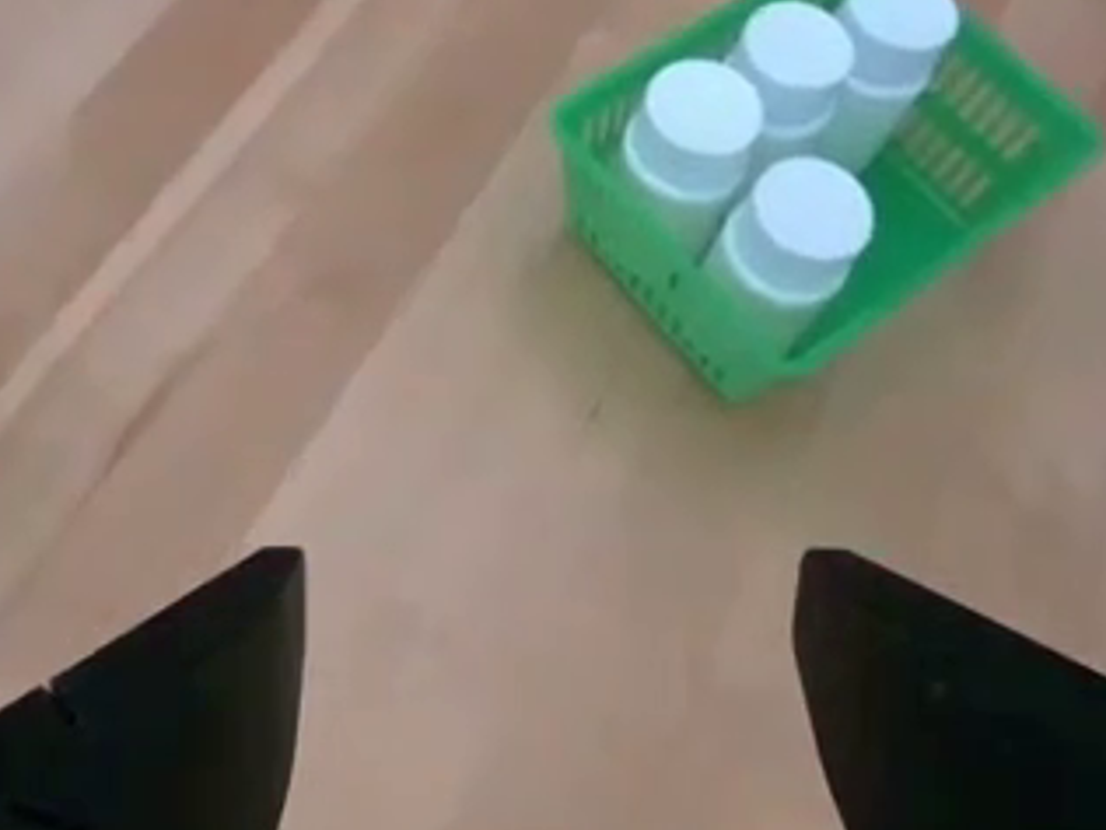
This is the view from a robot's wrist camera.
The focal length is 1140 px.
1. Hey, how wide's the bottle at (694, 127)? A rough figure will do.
approx. 38mm
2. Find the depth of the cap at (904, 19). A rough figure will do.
approx. 362mm
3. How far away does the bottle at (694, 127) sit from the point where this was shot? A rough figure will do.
approx. 339mm
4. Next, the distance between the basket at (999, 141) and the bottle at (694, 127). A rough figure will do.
approx. 133mm
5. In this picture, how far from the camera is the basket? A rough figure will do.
approx. 394mm
